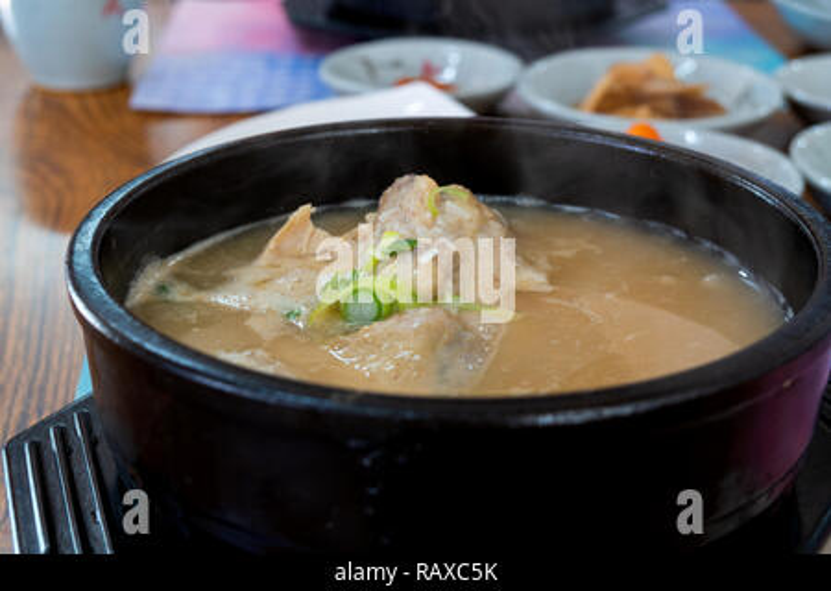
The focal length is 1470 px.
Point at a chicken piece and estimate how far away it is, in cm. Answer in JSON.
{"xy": [257, 277], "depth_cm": 37.3}
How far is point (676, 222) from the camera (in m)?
0.395
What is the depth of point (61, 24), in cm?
61.1
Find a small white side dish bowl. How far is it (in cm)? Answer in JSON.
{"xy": [593, 63], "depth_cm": 62.8}
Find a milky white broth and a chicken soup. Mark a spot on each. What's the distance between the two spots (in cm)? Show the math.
Milky white broth: pixel (538, 349), depth ~ 33.7 cm
Chicken soup: pixel (438, 331), depth ~ 32.8 cm
Difference across the image ~ 2.3 cm
Depth difference = 33.7 - 32.8 = 0.9 cm
Straight-line distance = sqrt(difference across the image**2 + depth difference**2) = sqrt(2.3**2 + 0.9**2) = 2.5 cm
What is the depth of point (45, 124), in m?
0.590
